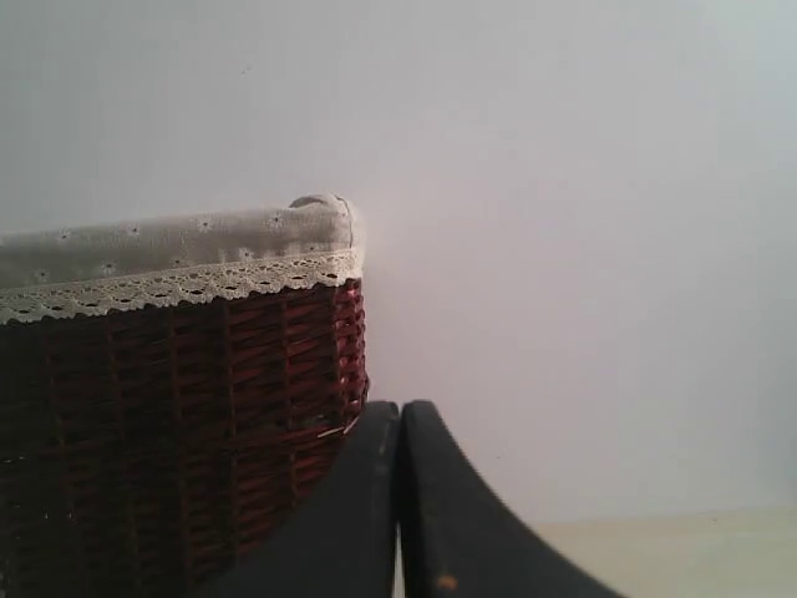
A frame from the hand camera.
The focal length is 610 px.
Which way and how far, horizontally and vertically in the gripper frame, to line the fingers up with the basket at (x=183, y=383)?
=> left: 14.6 centimetres, then down: 15.2 centimetres
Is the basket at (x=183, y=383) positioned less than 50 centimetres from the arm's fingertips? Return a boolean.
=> true
